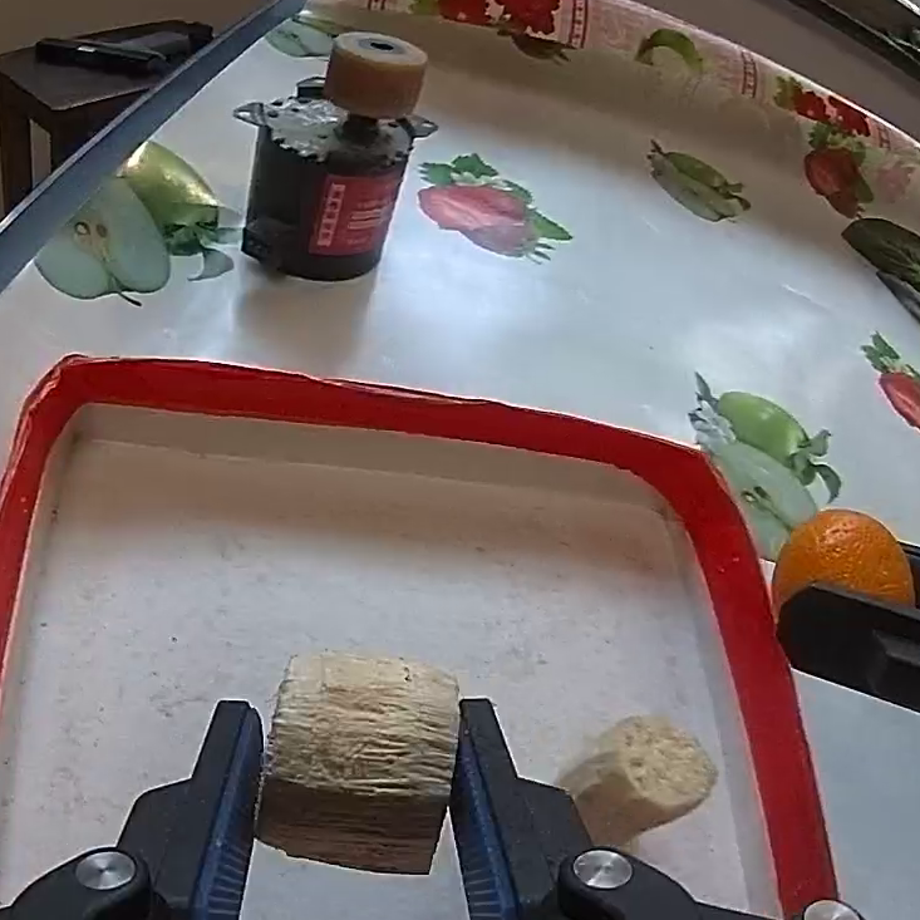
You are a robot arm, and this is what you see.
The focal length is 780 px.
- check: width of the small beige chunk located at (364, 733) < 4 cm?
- Yes.
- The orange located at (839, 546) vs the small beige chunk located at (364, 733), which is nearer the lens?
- The small beige chunk.
